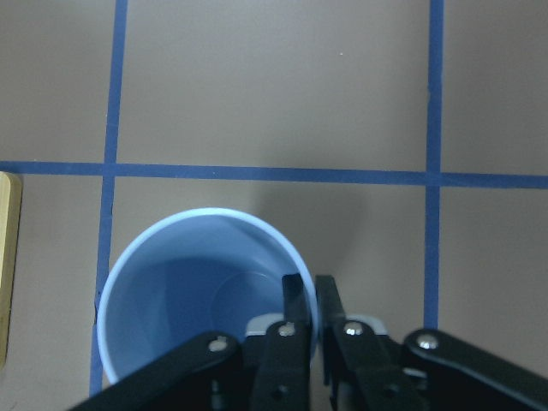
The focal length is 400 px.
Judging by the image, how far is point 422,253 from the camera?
0.277 m

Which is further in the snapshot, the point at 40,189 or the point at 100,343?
the point at 40,189

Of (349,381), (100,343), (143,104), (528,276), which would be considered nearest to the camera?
(349,381)

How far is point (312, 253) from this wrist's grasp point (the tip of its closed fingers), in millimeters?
126

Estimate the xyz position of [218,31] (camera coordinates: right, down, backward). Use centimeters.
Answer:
(-4.6, -12.9, -30.0)

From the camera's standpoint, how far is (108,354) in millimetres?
147

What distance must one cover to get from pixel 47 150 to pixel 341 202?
0.749 feet

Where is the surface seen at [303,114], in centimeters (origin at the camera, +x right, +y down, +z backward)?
(1.6, -6.5, -29.0)

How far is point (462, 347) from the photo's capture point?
104mm

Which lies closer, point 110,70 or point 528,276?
point 528,276

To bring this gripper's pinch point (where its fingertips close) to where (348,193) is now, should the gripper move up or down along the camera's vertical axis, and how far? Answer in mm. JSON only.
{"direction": "up", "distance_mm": 46}

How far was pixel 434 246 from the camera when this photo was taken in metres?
0.277

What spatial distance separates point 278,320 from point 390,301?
0.177m

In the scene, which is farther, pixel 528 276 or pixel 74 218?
pixel 74 218

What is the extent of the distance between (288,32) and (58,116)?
0.187m

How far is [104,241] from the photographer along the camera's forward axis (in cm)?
30.1

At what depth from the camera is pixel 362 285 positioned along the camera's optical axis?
280 mm

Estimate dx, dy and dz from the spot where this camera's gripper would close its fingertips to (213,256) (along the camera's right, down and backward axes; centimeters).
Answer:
(-4.6, -1.2, -4.7)

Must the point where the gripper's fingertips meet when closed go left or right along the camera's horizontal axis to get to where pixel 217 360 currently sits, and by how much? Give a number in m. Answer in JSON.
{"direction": "left", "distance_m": 0.028}

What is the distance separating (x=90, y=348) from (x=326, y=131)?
0.238 m

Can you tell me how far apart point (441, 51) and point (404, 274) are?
15.9 centimetres

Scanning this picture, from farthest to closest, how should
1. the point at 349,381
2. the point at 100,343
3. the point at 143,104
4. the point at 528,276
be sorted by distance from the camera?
1. the point at 143,104
2. the point at 528,276
3. the point at 100,343
4. the point at 349,381

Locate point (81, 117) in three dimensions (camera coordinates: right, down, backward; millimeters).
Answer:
(-153, -66, -307)

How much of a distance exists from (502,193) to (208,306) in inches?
8.23

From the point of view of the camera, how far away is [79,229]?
0.303 meters

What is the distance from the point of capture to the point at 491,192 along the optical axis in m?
0.275

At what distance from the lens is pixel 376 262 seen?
28.0cm
